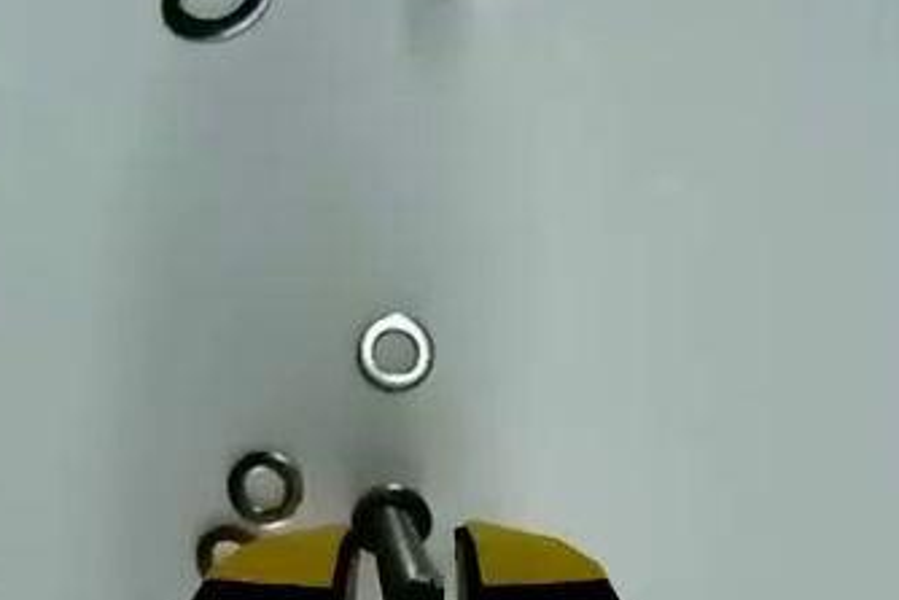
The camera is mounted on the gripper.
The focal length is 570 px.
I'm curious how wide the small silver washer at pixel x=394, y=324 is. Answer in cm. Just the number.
1.9

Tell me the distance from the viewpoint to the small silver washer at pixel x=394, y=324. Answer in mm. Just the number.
145

